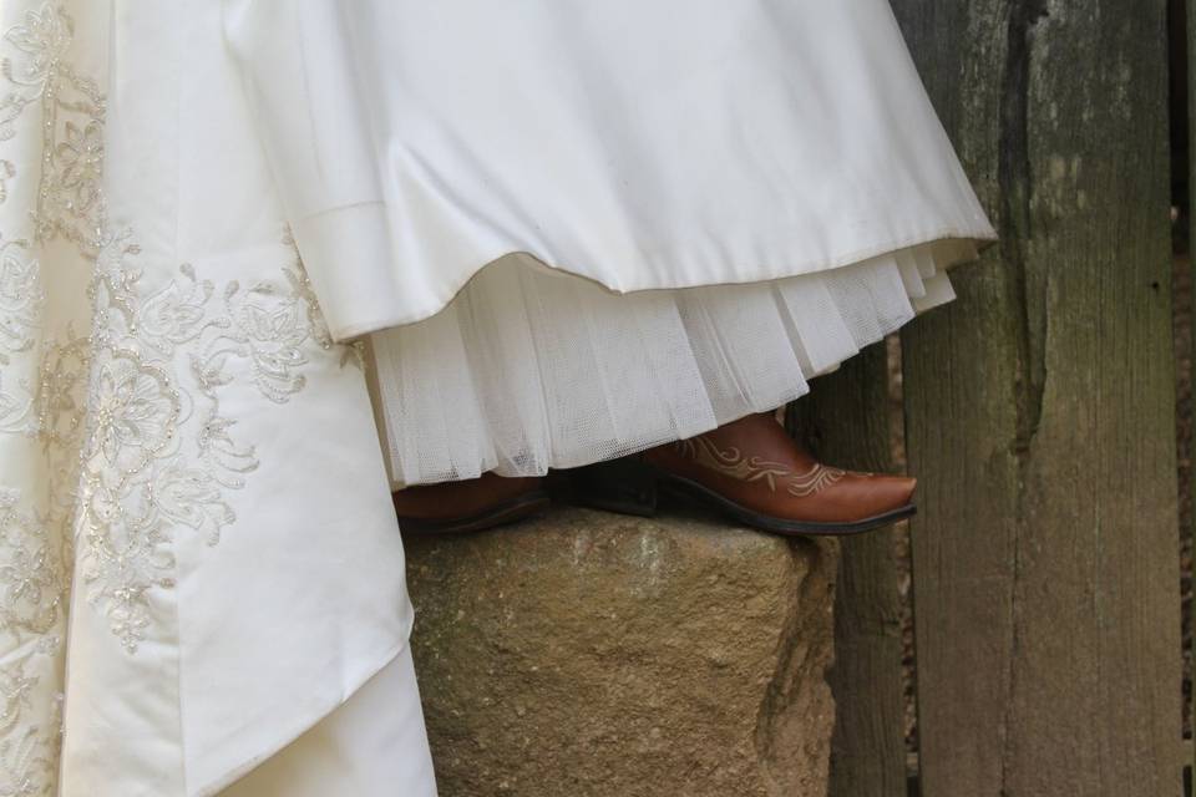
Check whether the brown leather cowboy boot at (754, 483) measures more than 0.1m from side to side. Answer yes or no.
No.
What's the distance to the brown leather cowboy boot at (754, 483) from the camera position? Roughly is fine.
Roughly 1.4m.
